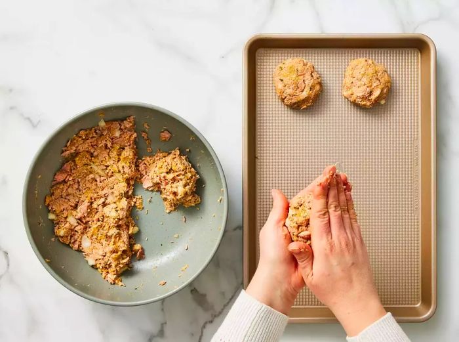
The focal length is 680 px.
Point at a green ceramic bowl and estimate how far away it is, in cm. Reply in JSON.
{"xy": [149, 224], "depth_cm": 97.5}
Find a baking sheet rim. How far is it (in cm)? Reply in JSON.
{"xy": [429, 146], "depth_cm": 97.5}
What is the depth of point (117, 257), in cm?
94.8
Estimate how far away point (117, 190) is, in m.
0.955
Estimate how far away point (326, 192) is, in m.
0.886
